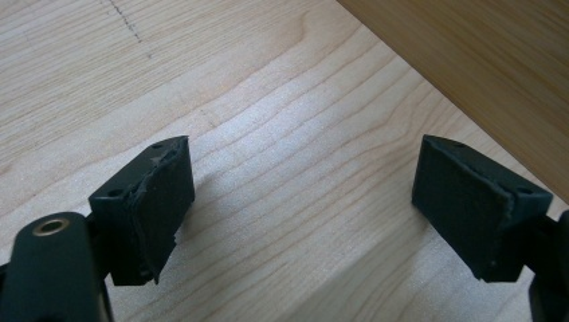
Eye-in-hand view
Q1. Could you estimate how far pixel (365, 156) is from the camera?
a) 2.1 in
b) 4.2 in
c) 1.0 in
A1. b)

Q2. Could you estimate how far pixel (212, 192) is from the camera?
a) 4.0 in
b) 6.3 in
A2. a)

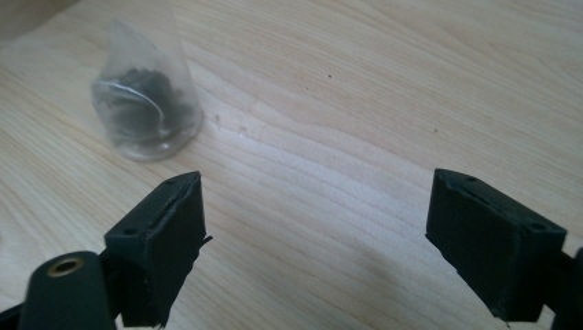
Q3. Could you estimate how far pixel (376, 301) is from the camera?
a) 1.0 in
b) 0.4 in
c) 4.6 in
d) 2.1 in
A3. c)

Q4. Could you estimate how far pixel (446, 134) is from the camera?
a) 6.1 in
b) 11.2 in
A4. a)

